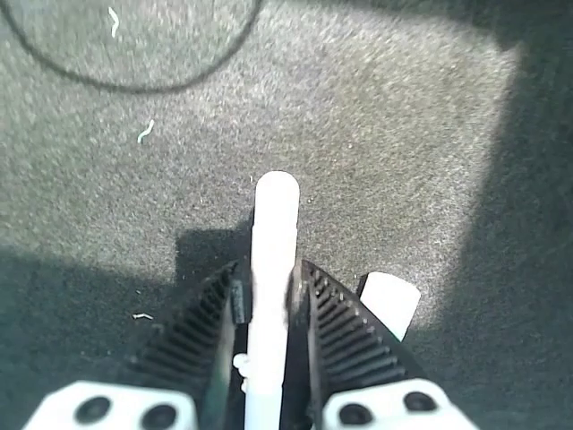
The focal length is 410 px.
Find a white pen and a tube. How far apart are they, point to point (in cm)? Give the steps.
White pen: pixel (275, 210), depth ≈ 12.8 cm
Tube: pixel (391, 300), depth ≈ 16.3 cm
Offset across the image ≈ 5.8 cm
Depth offset = 16.3 − 12.8 = 3.5 cm
Straight-line distance = √(offset across the image² + depth offset²) = √(5.8² + 3.5²) = 6.8 cm
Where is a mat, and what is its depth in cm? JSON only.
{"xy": [421, 125], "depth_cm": 15.6}
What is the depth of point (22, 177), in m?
0.154
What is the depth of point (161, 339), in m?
0.095
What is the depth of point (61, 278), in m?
0.161
